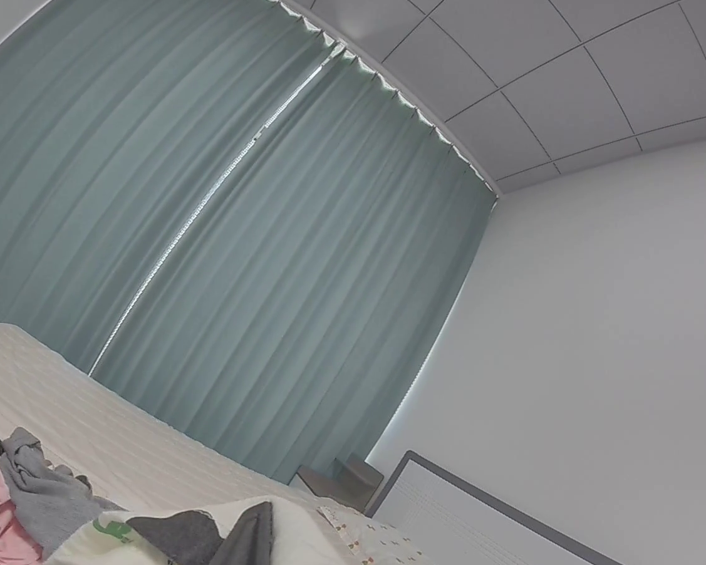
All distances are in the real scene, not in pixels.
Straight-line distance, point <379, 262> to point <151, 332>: 1.32 meters.
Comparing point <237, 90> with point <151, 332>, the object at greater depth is point <237, 90>.
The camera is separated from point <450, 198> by 2.34 meters.
